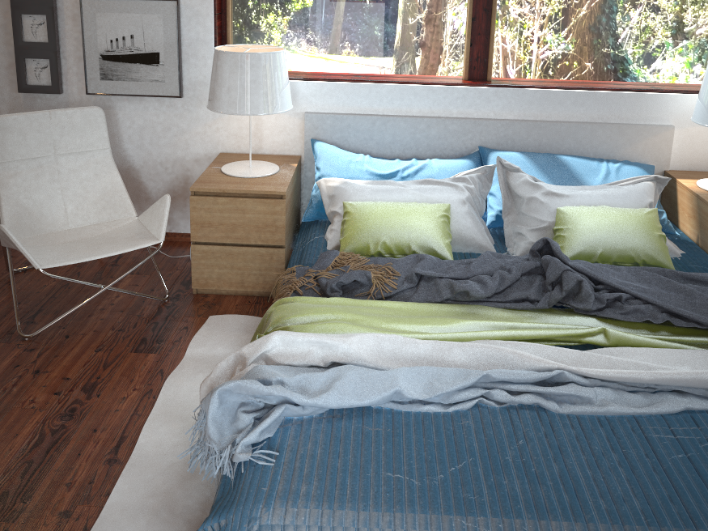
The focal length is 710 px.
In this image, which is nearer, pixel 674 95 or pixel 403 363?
pixel 403 363

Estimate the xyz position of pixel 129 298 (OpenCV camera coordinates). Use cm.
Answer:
(-102, 14, 326)

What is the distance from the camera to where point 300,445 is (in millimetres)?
1907

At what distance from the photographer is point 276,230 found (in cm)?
316

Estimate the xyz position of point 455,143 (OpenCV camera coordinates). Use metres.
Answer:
(0.52, -0.62, 3.58)

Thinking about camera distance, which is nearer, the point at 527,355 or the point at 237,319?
the point at 527,355

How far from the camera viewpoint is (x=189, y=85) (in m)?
3.54

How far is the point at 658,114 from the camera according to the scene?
351 cm

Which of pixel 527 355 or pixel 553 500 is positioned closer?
pixel 553 500

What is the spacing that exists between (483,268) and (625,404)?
69cm

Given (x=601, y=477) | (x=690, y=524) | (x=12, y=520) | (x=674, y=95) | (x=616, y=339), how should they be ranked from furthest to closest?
(x=674, y=95) → (x=616, y=339) → (x=12, y=520) → (x=601, y=477) → (x=690, y=524)

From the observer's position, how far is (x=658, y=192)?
130 inches

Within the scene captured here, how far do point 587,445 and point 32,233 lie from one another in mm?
2413

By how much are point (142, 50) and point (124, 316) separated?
134 centimetres

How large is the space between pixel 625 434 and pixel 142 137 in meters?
2.72

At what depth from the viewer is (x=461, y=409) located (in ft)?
6.73

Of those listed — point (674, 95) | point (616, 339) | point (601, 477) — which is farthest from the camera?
point (674, 95)

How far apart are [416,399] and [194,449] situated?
2.10 feet

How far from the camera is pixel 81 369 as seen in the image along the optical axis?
2.74 m

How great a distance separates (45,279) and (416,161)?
1.86 metres

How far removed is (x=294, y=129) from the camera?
11.9 ft

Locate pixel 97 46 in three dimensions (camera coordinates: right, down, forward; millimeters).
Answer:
(-1308, -1099, 3443)

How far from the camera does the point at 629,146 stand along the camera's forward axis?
355cm
